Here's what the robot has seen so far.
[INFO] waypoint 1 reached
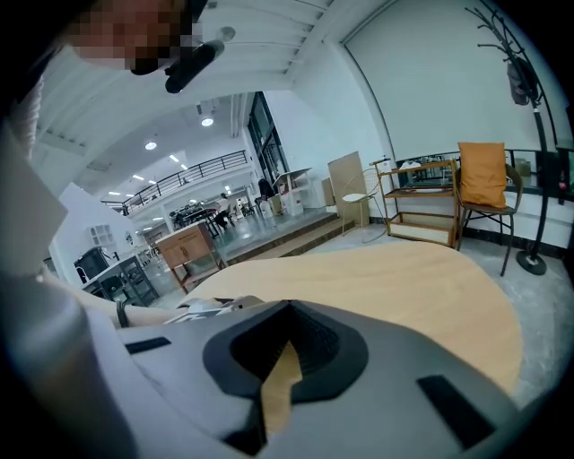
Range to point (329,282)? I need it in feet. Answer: Approx. 1.2 ft
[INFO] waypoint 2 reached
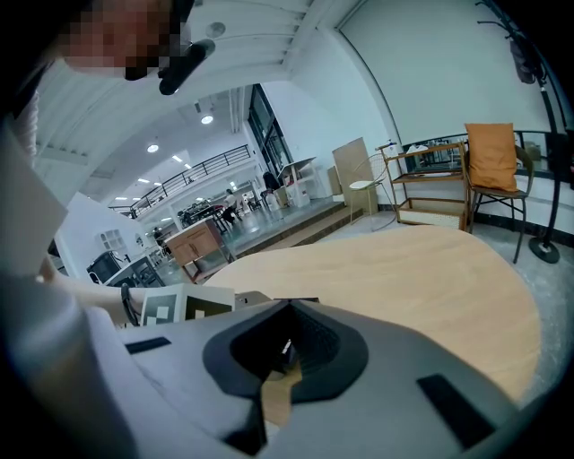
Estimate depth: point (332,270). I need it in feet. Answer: Approx. 1.2 ft
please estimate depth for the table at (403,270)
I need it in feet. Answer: Approx. 0.8 ft
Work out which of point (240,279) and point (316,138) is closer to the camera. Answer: Point (240,279)
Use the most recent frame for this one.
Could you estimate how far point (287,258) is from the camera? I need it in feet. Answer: Approx. 1.7 ft
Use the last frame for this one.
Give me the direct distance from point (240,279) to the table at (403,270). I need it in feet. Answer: Approx. 1.7 ft
